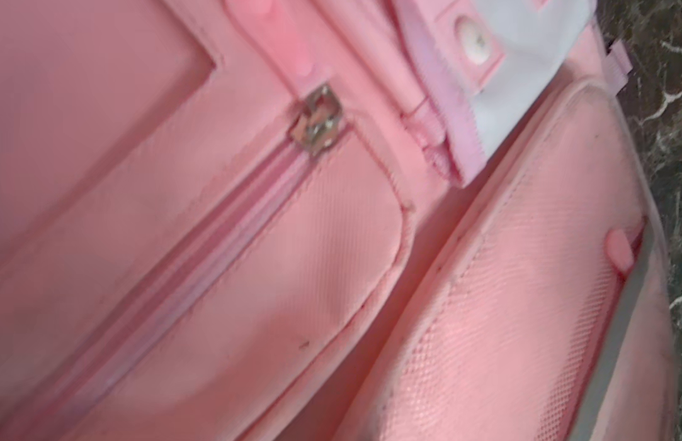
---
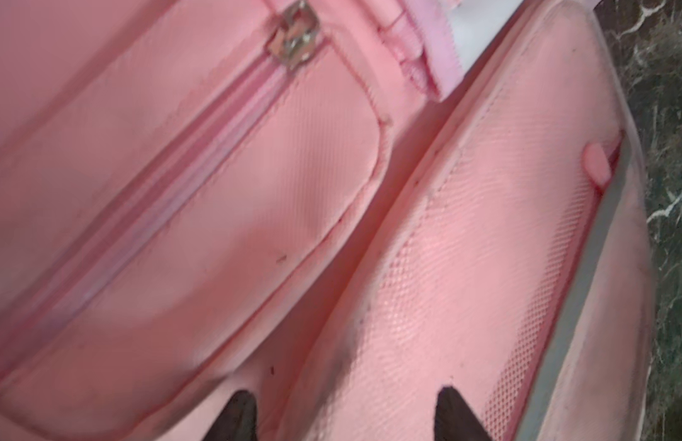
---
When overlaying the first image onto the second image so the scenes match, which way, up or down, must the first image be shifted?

Up

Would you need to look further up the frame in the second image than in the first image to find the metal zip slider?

Yes

